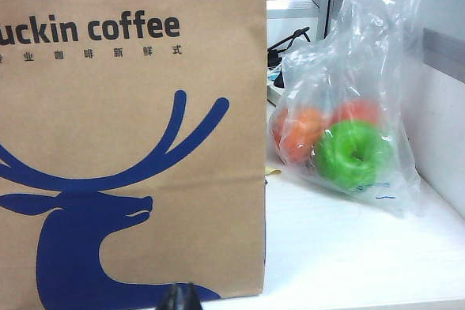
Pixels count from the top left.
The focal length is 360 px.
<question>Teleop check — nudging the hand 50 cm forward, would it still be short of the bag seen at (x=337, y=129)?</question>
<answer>no</answer>
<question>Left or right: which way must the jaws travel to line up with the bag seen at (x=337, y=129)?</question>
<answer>right</answer>
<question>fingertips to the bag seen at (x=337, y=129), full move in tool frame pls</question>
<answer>13.2 cm to the right, 10.3 cm down and 27.8 cm forward</answer>
